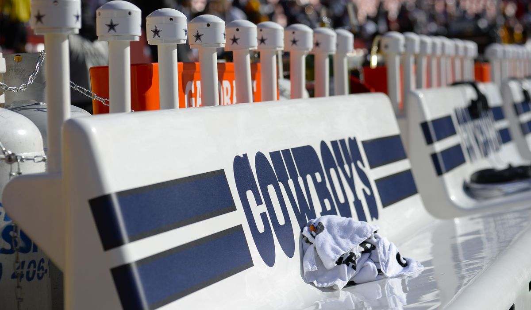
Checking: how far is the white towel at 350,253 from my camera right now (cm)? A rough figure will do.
347 cm
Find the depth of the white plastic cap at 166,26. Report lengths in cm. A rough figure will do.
341 cm
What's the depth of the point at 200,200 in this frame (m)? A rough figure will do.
3.10 m
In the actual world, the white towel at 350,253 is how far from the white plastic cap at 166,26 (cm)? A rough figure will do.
95 cm
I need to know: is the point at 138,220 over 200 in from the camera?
no
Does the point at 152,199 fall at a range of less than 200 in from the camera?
yes
